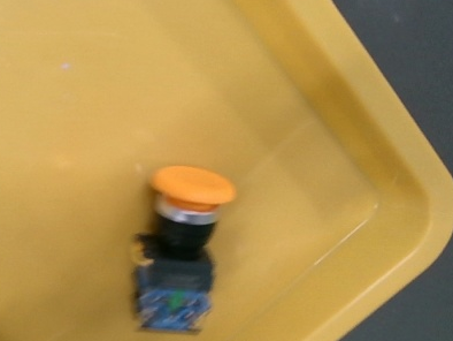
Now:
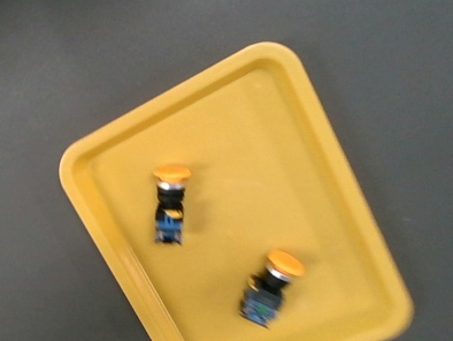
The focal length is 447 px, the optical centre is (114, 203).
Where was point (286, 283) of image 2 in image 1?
[208, 229]
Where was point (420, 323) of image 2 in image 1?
out of view
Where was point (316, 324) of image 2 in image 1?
[286, 286]
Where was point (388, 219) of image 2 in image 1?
[363, 28]
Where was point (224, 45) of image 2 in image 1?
out of view
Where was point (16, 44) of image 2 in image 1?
out of view
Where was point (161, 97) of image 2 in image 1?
out of view
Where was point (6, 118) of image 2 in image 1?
out of view
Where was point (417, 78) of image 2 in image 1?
out of view
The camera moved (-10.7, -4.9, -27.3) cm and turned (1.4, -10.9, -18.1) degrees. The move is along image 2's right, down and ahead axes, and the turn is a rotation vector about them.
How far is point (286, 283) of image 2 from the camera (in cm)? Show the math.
Match in image 1: (208, 229)
Lens distortion: small
Without the rotation = (208, 229) rotated by (-1.4, 10.9, 18.1) degrees = (285, 285)
Disparity in y = 285 - 283 = 2 px, too small to triangulate
Estimated depth ≈ 46.4 cm
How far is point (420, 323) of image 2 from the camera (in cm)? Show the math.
Match in image 1: out of view, so can't triangulate
Estimated depth ≈ 48.2 cm
